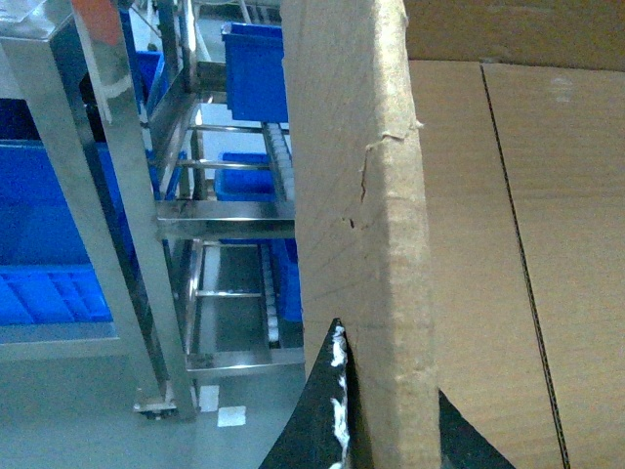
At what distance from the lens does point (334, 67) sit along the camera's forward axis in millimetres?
90

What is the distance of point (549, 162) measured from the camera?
0.30 metres

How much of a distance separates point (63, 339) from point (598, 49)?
83.5 centimetres

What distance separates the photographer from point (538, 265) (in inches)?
10.72

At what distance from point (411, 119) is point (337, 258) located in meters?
0.04

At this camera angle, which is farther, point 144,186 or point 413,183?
point 144,186

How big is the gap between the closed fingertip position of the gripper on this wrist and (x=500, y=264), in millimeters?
202

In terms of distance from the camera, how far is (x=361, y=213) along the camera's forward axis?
7.5cm

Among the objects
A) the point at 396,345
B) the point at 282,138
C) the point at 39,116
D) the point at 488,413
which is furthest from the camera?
the point at 282,138

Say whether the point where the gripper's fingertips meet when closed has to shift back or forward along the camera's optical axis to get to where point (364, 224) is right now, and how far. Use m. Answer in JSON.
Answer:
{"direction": "back", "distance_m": 0.026}

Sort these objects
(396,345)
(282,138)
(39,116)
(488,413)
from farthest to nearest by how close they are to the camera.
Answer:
(282,138)
(39,116)
(488,413)
(396,345)

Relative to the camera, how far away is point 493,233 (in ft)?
0.90

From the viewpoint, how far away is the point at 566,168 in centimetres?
29.9

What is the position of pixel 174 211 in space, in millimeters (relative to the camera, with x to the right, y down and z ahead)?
(-200, -45, 535)

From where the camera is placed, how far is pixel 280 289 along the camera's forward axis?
3.083 ft

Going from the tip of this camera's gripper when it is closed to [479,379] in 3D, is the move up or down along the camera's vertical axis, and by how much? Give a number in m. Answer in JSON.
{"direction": "down", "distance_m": 0.060}

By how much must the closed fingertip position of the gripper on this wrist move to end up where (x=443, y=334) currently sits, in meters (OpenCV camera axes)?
(0.066, 0.033, 0.146)

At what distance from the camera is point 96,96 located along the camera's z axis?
40.2cm

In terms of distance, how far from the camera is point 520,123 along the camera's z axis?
0.30 meters

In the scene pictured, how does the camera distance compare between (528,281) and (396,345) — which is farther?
(528,281)

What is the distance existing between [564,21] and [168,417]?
43.53 inches

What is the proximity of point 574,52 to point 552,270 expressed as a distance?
0.17 metres

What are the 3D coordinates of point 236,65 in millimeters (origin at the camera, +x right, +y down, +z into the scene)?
(-181, -375, 829)

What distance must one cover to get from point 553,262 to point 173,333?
0.63 meters

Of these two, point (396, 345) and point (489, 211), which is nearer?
point (396, 345)

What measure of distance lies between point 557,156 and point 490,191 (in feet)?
0.22

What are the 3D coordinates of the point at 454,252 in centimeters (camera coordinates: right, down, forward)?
(8.8, 0.5, 26.5)
